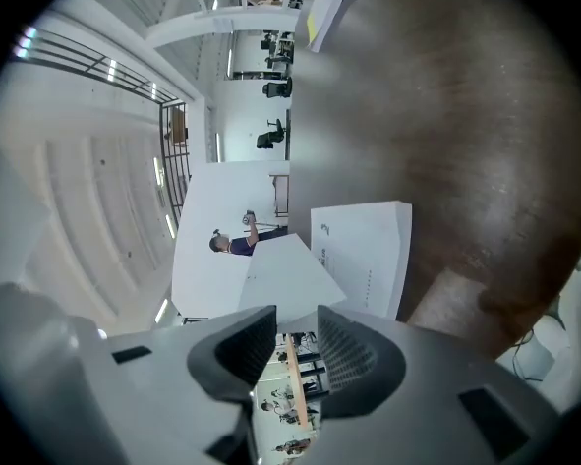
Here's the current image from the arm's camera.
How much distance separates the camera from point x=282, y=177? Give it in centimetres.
Measured from the camera, point x=282, y=177 is 246.7 centimetres away.

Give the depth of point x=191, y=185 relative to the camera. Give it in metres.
The camera sees point x=191, y=185 at a depth of 2.374 metres.

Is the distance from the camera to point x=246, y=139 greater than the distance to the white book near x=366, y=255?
yes

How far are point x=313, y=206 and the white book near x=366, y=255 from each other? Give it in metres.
The Euclidean distance from point x=313, y=206 to the white book near x=366, y=255 measures 0.238 metres.

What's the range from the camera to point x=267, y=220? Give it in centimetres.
Measured from the camera, point x=267, y=220 is 272.4 centimetres away.

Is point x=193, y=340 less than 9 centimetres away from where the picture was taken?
yes

